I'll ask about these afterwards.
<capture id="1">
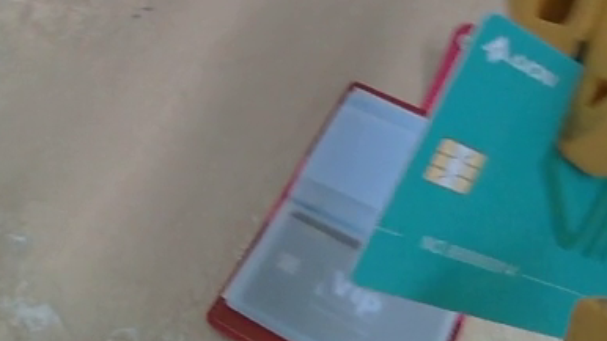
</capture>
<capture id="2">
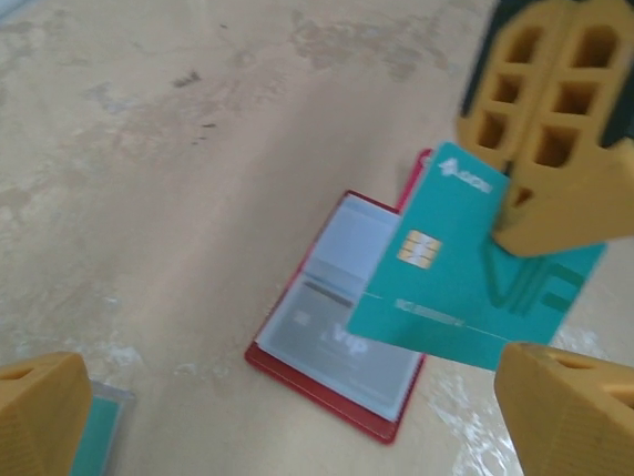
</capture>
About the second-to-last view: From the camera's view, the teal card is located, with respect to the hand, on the right.
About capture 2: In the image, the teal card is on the right.
